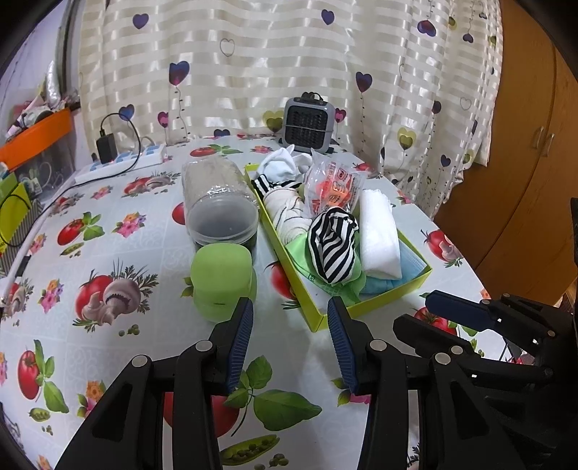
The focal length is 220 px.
which nearer point (x=452, y=219) vs point (x=470, y=306)	point (x=470, y=306)
range delta point (x=472, y=229) minus point (x=318, y=272)	51.3 cm
point (x=417, y=110) or point (x=305, y=276) nearer camera	point (x=305, y=276)
3D dist point (x=472, y=229) to point (x=289, y=220)	94.1 cm
